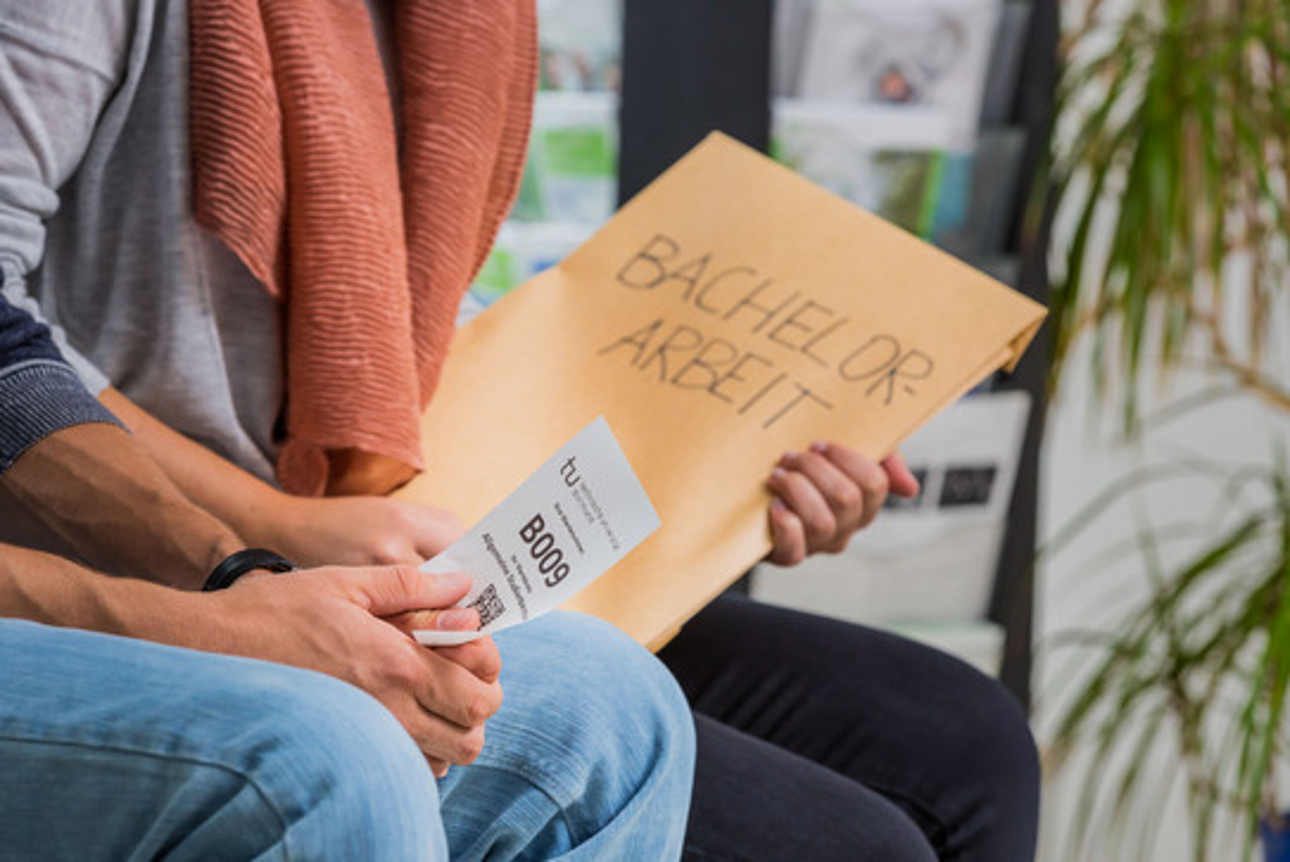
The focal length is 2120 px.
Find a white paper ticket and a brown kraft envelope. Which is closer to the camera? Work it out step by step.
White paper ticket: pixel (549, 535), depth ≈ 93.8 cm
Brown kraft envelope: pixel (713, 366), depth ≈ 123.8 cm
Compare the depths: 93.8 < 123.8
Closer: white paper ticket
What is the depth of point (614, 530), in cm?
93.1
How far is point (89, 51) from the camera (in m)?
1.07
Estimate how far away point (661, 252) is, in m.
1.31
